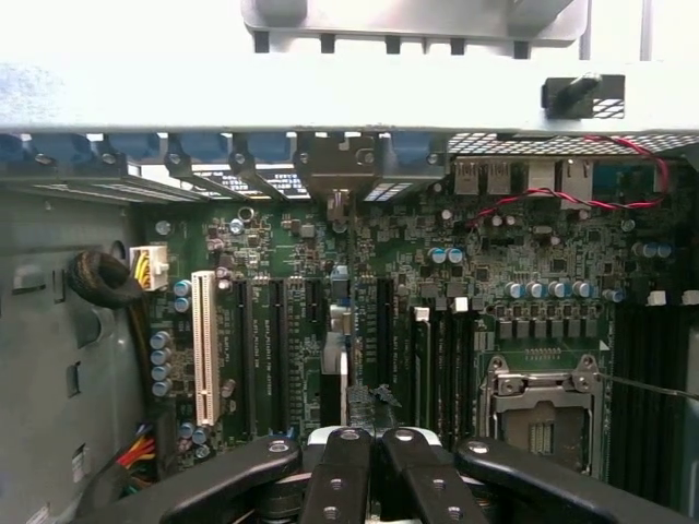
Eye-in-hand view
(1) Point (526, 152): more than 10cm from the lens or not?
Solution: Yep
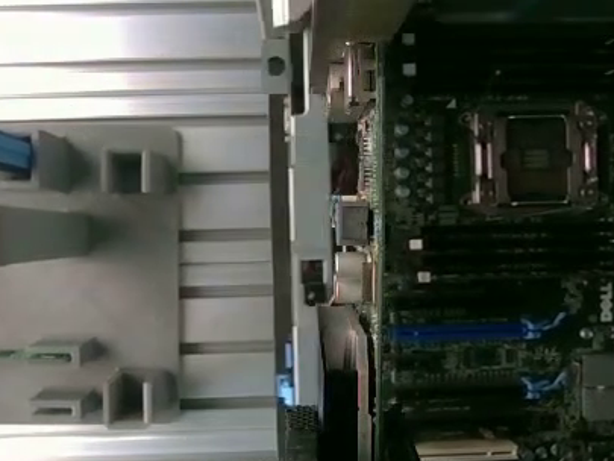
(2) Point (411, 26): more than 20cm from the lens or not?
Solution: Yep
